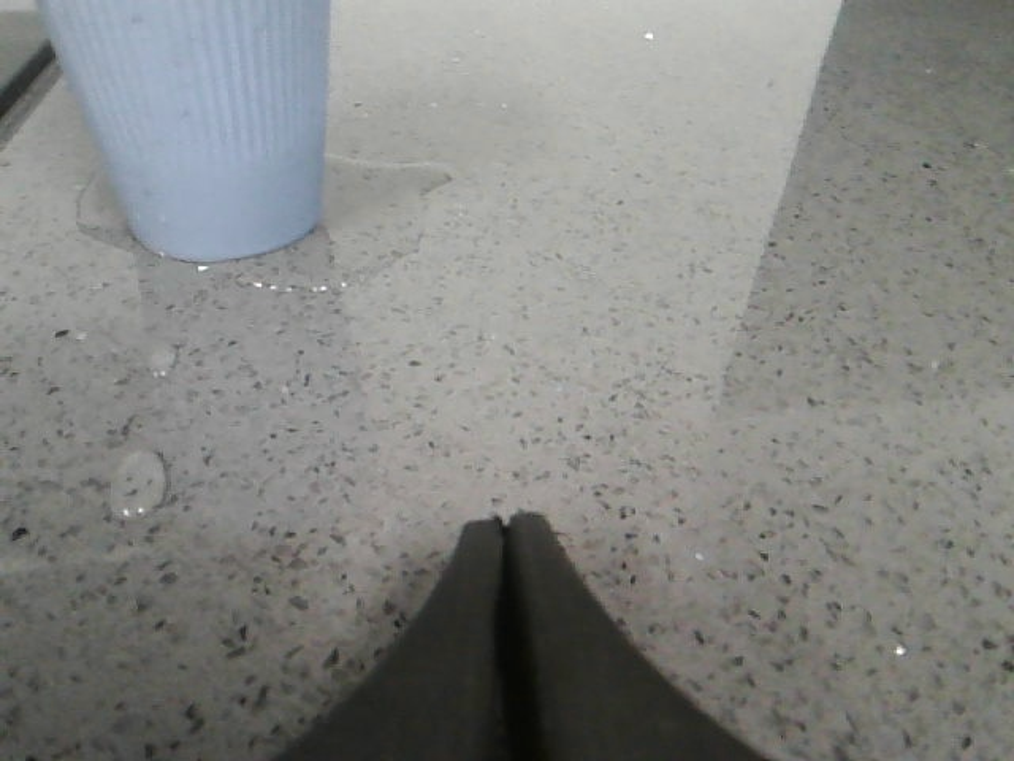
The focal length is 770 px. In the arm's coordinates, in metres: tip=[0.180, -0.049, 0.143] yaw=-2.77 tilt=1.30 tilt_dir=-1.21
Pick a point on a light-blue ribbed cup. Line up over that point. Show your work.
Light-blue ribbed cup: pixel (202, 94)
Where the gripper would land: (516, 663)
Gap right in the picture ≈ -0.073 m
Gap up in the picture ≈ 0.116 m
Picture right, in the arm's axes = (cos(yaw), sin(yaw)) = (cos(-2.77), sin(-2.77)) = (-0.932, -0.363)
Picture up, in the arm's axes = (-sin(yaw), cos(yaw)) = (0.363, -0.932)
Move = gap right * picture right + gap up * picture up = -0.073 * (-0.932, -0.363) + 0.116 * (0.363, -0.932) = (0.110, -0.082) m
New position = tip + move = (0.180, -0.049) + (0.110, -0.082) = (0.290, -0.131) m
Length of the move = sqrt(0.110^2 + (-0.082)^2) = 0.137 m
Lined up before the move (within 0.02 m)? 0.137 >= 0.02, so no
